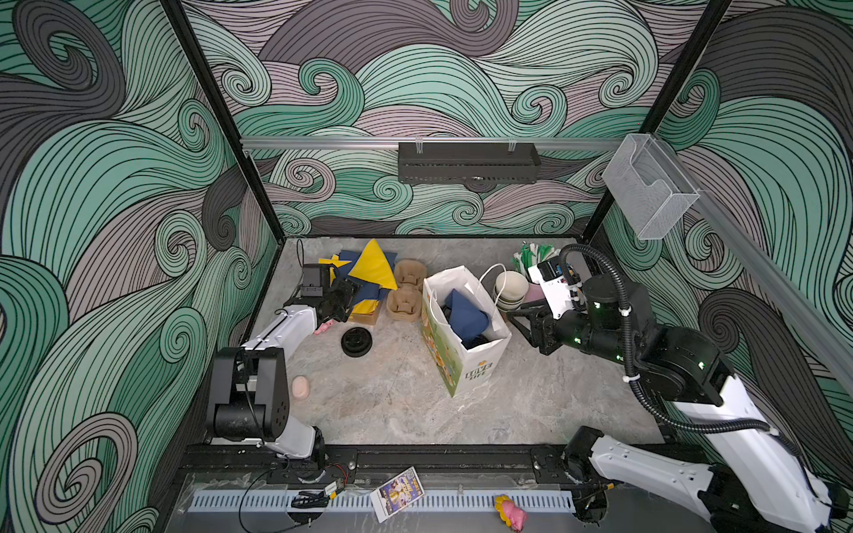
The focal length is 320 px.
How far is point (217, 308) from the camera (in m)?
0.896
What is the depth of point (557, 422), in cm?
81.6
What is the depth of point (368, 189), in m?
1.121
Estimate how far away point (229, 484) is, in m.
0.726
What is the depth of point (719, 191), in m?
0.732
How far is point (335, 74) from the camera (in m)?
0.840
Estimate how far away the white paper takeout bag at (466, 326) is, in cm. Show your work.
Opposite edges: (461, 265), (470, 387)
Actual span ≈ 29.7 cm
Apparent span = √((470 − 461)² + (387 − 265)²) = 122 px
Depth = focal length × actual span / apparent span = 320 × 29.7 / 122 = 77.9 cm
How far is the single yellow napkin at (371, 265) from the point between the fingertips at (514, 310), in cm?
57.0
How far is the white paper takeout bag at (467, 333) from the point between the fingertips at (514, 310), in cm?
18.5
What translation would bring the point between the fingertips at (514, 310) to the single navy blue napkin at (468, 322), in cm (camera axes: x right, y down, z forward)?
-6.2, 5.3, 16.9
